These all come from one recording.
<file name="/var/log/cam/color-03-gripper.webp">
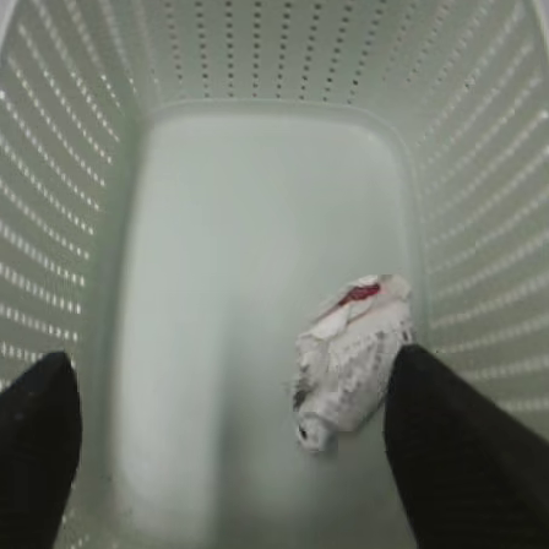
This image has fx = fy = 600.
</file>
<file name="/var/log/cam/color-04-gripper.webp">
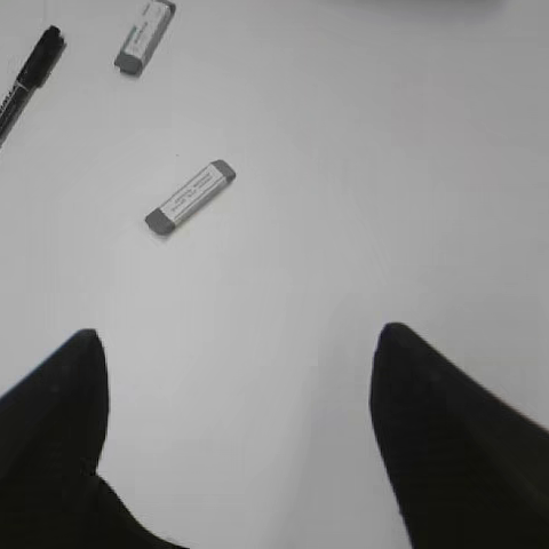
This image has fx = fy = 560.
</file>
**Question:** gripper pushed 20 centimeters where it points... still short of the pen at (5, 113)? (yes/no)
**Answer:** yes

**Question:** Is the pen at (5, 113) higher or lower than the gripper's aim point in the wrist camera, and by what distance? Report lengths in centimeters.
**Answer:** Moving 0.3 centimeters up aligns it.

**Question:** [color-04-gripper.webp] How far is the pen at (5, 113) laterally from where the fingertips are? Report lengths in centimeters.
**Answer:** Approximately 15.0 centimeters left.

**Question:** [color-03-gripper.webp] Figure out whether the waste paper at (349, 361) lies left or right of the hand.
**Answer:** I'm going with right.

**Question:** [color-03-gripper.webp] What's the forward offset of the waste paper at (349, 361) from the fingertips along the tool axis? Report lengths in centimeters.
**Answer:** Roughly 8.4 centimeters.

